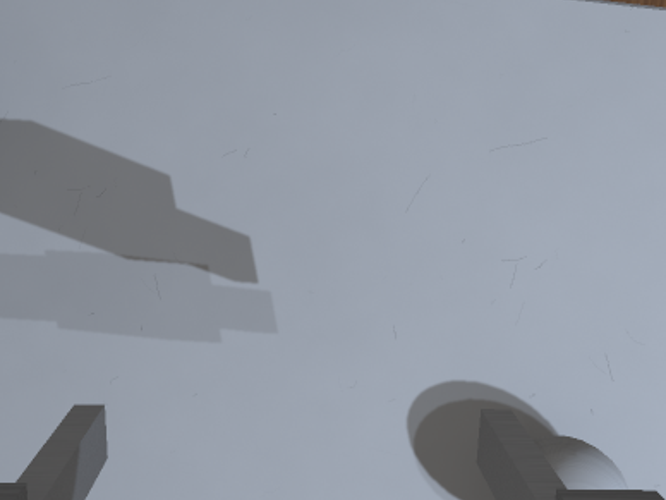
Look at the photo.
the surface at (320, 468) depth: 23.2 cm.
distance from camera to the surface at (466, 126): 23.5 cm.
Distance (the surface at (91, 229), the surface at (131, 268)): 2.1 cm.
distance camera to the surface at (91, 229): 24.2 cm.
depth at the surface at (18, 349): 24.1 cm.
